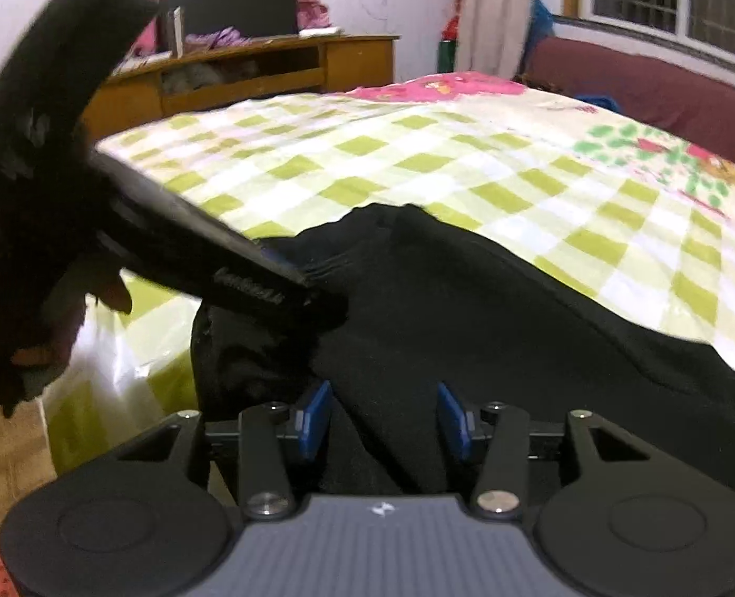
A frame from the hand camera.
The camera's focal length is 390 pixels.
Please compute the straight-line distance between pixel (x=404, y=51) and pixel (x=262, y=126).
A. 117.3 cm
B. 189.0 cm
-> B
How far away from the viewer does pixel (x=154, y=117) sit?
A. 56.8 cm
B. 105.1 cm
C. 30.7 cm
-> B
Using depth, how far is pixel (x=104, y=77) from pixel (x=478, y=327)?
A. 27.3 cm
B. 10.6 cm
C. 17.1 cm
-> C
